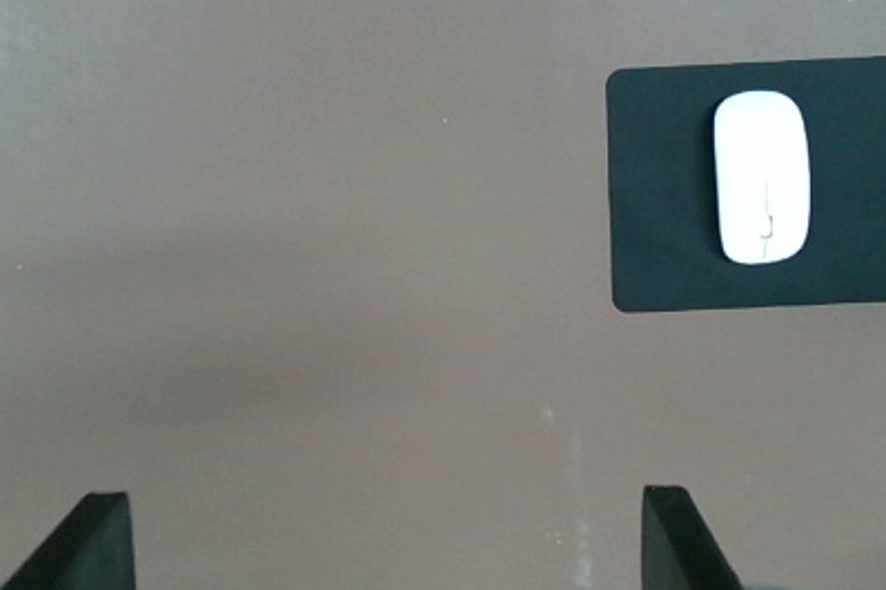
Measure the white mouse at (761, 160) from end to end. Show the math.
Actual size ≈ 11.0 cm
Edge pixels: (761, 92), (761, 263)
Apparent size = 263 − 92 = 171 px
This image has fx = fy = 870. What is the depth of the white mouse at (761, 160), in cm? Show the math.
Depth = focal length × actual size ÷ apparent size = 870 × 11.0 ÷ 171 = 56.0 cm
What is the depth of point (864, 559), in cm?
59.5
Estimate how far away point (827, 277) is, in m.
0.571
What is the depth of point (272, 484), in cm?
60.2
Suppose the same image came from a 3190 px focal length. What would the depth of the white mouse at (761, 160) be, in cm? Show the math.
Depth = focal length × actual size ÷ apparent size = 3190 × 11.0 ÷ 171 = 205.2 cm
